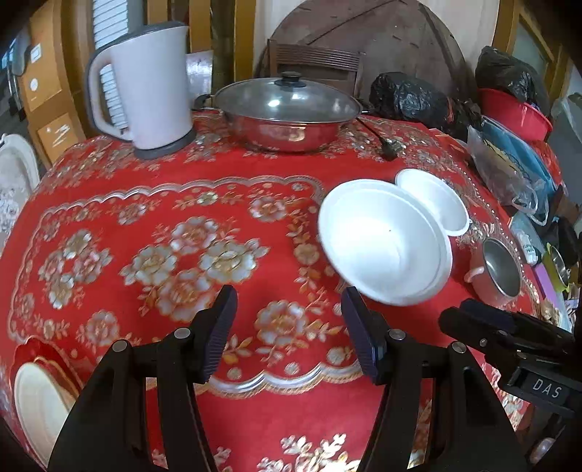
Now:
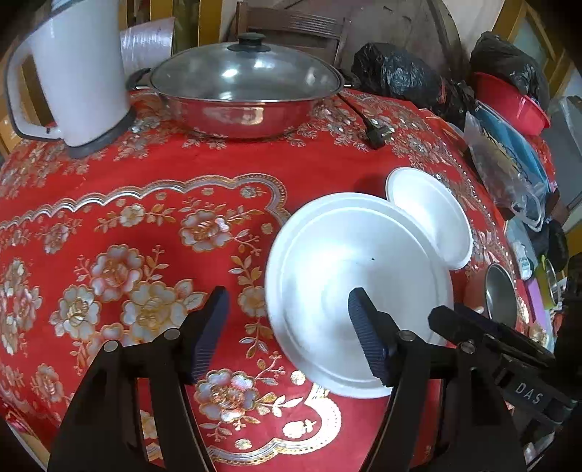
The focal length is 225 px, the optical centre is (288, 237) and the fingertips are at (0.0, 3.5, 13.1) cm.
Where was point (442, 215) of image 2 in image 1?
[444, 205]
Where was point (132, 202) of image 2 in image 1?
[206, 190]
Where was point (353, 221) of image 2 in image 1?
[373, 200]
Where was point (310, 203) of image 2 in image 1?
[339, 186]
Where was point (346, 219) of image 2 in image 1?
[368, 197]
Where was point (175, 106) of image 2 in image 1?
[237, 124]
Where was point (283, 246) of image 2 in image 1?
[323, 217]
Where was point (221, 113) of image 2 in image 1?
[273, 130]
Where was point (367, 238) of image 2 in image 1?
[385, 214]
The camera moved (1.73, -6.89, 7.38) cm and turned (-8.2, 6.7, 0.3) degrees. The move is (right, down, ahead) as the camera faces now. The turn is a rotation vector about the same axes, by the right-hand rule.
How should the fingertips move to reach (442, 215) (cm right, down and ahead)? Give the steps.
Same point in image 1: (444, 205)
Lens distortion: too large to triangulate
Depth by eye: about 23.9 cm
Right of the camera: about 19.8 cm
Down from the camera: about -2.8 cm
Offset = (right, down, depth) - fingertips = (19.8, -2.8, 23.9) - (0.0, 3.5, 13.1) = (19.8, -6.3, 10.8) cm
Would the fingertips close on that exact spot? no
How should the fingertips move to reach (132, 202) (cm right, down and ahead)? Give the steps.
Same point in image 1: (206, 190)
Lens distortion: significant, but it mostly cancels in the depth
Corrected for the turn = (206, 190) rotated by (8.2, -6.7, -0.3) degrees = (170, 152)
Disparity in y = 152 - 202 = -50 px
Pixels from centre = 152 - 237 = -85 px
Depth = (focal length * move down - pixels from centre * move ahead) / disparity = (225 * (-6.89) - (-85) * 7.38) / (-50) = (-1550.25 - (-627.3)) / (-50) = -922.95 / (-50) = 18.5 cm
Right of the camera: about -15.7 cm
Down from the camera: about -3.6 cm
Offset = (right, down, depth) - fingertips = (-15.7, -3.6, 18.5) - (0.0, 3.5, 13.1) = (-15.7, -7.1, 5.4) cm
Would the fingertips close on that exact spot? no
